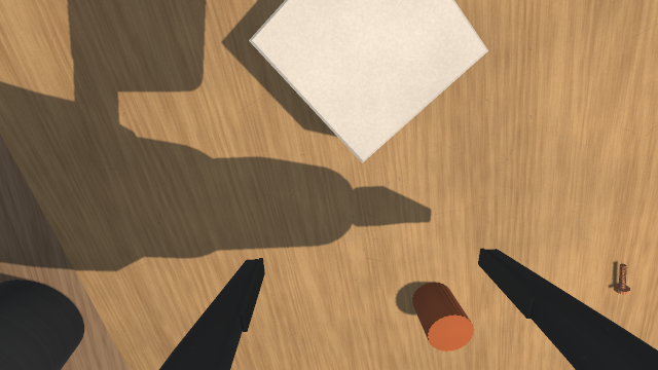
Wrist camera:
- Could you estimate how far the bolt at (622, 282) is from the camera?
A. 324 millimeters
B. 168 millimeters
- B
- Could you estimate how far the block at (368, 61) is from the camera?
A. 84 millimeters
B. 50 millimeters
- A
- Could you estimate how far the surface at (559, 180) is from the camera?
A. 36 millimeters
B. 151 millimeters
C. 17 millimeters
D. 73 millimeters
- B
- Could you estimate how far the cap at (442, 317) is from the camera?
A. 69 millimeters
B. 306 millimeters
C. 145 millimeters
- C
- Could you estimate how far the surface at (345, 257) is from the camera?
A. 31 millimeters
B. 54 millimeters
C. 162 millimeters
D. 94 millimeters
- C
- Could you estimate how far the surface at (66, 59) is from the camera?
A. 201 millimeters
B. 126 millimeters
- B
